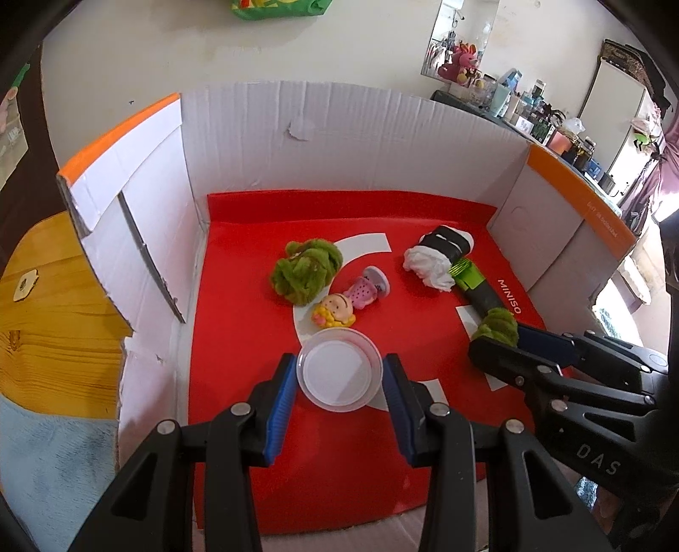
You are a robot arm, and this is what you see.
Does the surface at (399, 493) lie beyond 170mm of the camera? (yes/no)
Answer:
no
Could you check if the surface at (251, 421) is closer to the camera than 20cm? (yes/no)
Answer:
yes
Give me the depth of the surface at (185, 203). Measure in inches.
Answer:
5.5in, roughly.
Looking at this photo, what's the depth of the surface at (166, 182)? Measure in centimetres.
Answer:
10.7cm from the camera.
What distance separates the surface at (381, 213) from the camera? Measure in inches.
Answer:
I'd say 8.0in.
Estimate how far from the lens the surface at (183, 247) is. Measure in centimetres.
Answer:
It's roughly 13.5cm from the lens.
